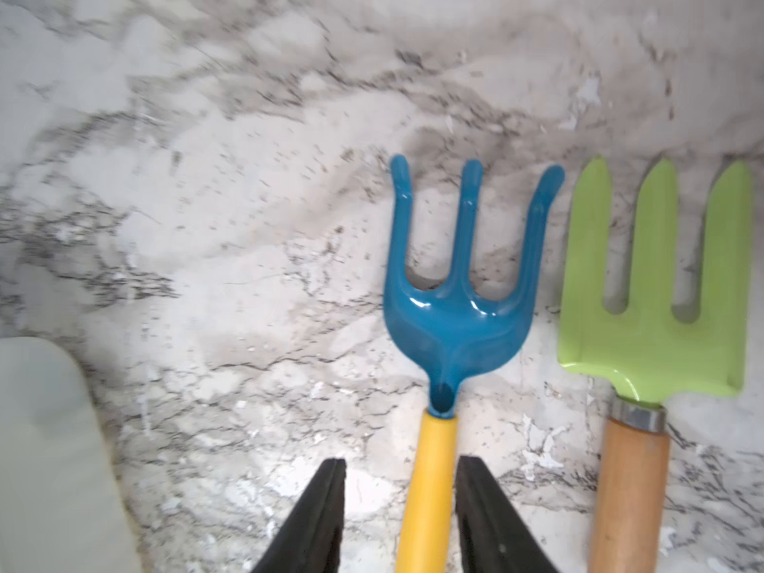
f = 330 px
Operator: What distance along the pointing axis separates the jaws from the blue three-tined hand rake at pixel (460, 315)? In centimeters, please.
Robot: 7.2 cm along the approach axis.
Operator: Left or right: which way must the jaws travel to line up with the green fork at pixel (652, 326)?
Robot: Right, as far as I can tell.
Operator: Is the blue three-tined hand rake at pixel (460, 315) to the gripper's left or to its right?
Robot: My answer: right.
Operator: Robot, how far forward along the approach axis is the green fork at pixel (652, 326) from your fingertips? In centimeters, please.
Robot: About 5.6 cm along the axis.
